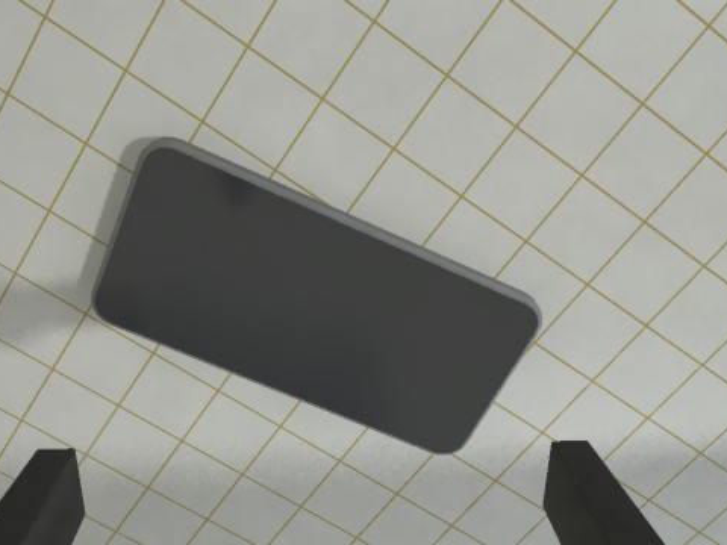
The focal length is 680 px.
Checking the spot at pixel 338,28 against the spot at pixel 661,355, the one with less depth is the spot at pixel 338,28.
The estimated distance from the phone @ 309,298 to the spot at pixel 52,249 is 3.6 inches.
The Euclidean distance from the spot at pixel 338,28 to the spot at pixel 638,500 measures 8.3 inches.
